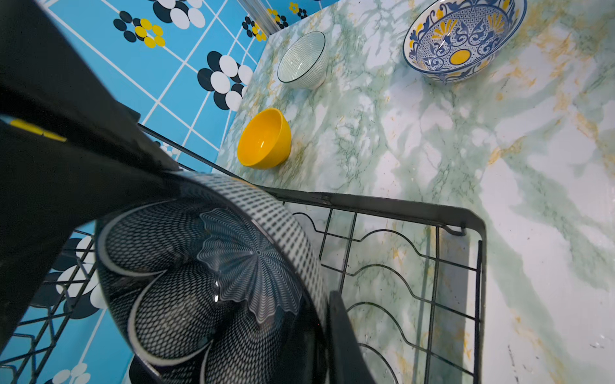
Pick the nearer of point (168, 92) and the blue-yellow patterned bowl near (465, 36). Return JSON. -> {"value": "blue-yellow patterned bowl near (465, 36)"}
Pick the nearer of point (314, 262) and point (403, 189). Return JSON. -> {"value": "point (314, 262)"}
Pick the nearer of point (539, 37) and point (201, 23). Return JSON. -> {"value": "point (539, 37)"}
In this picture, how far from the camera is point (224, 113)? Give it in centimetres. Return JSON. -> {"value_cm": 62.7}
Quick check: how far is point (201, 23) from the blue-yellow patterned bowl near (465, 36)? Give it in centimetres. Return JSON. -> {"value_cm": 60.8}
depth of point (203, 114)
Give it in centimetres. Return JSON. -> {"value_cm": 59.0}
